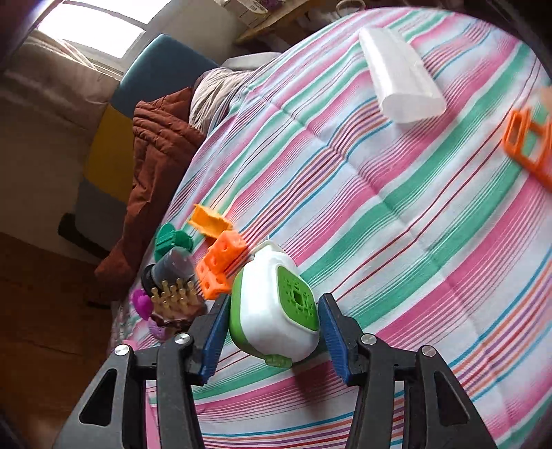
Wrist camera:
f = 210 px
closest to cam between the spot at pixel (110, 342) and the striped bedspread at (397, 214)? The striped bedspread at (397, 214)
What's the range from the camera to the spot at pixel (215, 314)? 0.095 m
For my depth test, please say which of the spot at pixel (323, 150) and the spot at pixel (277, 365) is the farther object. The spot at pixel (323, 150)
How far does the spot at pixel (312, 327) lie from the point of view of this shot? 0.103 m
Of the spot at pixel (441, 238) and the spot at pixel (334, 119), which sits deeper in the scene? The spot at pixel (334, 119)
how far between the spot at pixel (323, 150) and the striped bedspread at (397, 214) 0.087 m
